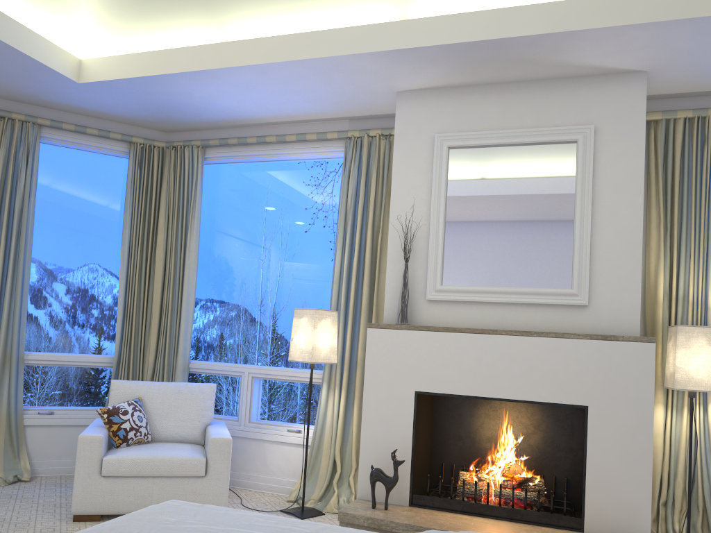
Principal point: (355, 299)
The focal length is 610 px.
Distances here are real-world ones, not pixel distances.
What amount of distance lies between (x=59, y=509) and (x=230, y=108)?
2626mm

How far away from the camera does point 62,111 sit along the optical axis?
4275 millimetres

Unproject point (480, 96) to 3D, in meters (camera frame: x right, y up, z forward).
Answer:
(0.70, 1.13, 3.43)

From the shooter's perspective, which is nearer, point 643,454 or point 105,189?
point 643,454

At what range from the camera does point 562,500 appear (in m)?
3.44

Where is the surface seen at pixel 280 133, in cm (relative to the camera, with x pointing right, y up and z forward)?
(-52, 115, 428)

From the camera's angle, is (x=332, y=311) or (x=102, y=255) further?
(x=102, y=255)

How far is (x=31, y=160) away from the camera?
4.11m

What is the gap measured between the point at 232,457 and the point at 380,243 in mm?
1768

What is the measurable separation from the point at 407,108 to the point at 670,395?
7.03ft

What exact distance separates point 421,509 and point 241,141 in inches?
106

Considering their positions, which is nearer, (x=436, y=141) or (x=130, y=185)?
(x=436, y=141)

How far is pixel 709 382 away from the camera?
2955mm

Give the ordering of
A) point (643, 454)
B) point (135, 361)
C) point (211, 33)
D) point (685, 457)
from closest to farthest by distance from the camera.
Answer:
point (643, 454), point (685, 457), point (211, 33), point (135, 361)

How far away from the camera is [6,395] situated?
4.02 meters

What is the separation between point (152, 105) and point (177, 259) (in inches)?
41.5

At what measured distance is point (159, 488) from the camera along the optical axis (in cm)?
330

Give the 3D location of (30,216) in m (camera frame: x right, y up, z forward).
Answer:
(-2.18, 0.56, 4.13)

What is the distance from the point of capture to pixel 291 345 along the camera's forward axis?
3679mm

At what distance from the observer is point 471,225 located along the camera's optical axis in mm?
3375

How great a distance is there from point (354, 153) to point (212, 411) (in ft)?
6.17

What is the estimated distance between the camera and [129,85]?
3757 millimetres

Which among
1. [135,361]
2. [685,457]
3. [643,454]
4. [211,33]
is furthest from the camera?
[135,361]
